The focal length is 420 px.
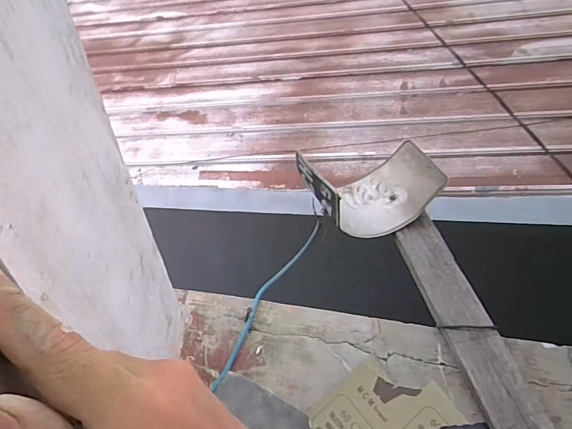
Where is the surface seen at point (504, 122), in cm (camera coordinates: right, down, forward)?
(103.4, -43.7, 206.4)

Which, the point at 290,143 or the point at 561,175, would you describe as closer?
the point at 561,175

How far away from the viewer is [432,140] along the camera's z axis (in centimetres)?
216.2

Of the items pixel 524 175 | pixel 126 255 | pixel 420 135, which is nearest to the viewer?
pixel 126 255

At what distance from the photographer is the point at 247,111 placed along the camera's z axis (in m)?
2.513

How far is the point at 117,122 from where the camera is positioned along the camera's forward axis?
2.428 metres

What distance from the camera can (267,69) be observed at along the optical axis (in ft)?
9.111

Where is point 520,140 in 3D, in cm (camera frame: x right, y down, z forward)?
(105.1, -33.4, 195.3)

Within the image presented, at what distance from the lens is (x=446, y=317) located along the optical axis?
1.697 ft

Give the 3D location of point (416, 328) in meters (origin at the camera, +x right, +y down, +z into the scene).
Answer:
(0.160, 0.140, 0.527)

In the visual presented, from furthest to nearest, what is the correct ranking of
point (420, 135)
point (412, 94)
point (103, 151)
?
1. point (412, 94)
2. point (420, 135)
3. point (103, 151)

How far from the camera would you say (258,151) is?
2247 millimetres

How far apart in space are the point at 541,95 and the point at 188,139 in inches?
72.93

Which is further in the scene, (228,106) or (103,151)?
(228,106)

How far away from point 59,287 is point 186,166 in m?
2.045

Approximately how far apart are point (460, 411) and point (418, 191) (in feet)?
0.937

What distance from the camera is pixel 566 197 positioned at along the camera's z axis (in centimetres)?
161.0

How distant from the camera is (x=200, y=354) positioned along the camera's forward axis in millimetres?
489

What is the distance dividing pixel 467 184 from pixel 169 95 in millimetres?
1844

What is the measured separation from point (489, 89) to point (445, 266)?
6.480 feet

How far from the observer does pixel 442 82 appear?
8.159 feet

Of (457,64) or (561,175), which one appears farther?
(457,64)
